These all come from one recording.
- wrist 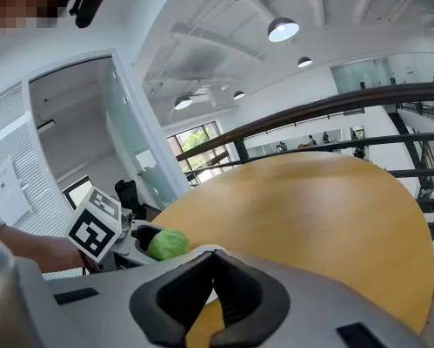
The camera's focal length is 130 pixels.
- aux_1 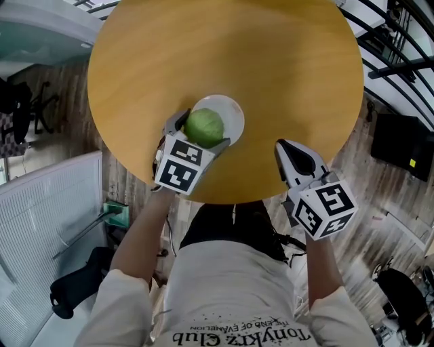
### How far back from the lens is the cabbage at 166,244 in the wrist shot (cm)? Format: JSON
{"result_cm": 20}

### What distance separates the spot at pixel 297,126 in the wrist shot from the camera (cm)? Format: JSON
{"result_cm": 338}

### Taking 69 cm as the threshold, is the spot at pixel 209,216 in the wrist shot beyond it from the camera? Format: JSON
{"result": false}

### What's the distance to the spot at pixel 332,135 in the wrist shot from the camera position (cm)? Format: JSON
{"result_cm": 326}

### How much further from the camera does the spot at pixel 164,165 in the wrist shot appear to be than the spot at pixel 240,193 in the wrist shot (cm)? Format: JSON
{"result_cm": 65}

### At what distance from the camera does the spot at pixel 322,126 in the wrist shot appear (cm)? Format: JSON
{"result_cm": 292}

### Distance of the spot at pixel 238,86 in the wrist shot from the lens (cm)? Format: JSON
{"result_cm": 396}

